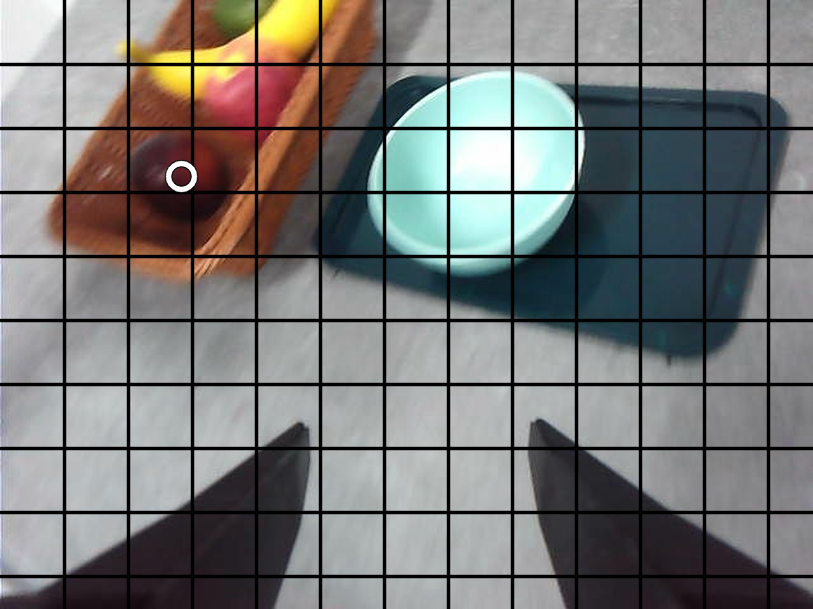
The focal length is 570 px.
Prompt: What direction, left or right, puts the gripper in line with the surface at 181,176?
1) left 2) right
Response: 1) left

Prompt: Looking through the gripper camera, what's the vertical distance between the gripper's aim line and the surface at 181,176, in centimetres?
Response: Up 0.6 cm

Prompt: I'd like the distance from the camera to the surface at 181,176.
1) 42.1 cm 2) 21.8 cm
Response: 1) 42.1 cm

